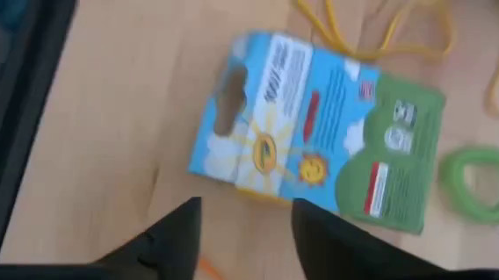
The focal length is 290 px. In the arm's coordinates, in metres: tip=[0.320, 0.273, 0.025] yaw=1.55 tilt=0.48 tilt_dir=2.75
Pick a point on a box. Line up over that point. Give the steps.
Box: pixel (328, 143)
Where the gripper would land: (232, 201)
Gap right in the picture ≈ 0.037 m
Gap up in the picture ≈ 0.028 m
Picture right, in the arm's axes = (cos(yaw), sin(yaw)) = (cos(1.55), sin(1.55)) = (0.021, 1.000)
Picture up, in the arm's axes = (-sin(yaw), cos(yaw)) = (-1.000, 0.021)
Move = gap right × picture right + gap up × picture up = 0.037 × (0.021, 1.000) + 0.028 × (-1.000, 0.021) = (-0.027, 0.038) m
Target = tip + move = (0.320, 0.273) + (-0.027, 0.038) = (0.293, 0.311) m
Length of the move = √((-0.027)² + 0.038²) = 0.047 m
Lined up before the move (within 0.02 m)? 0.047 ≥ 0.02, so no
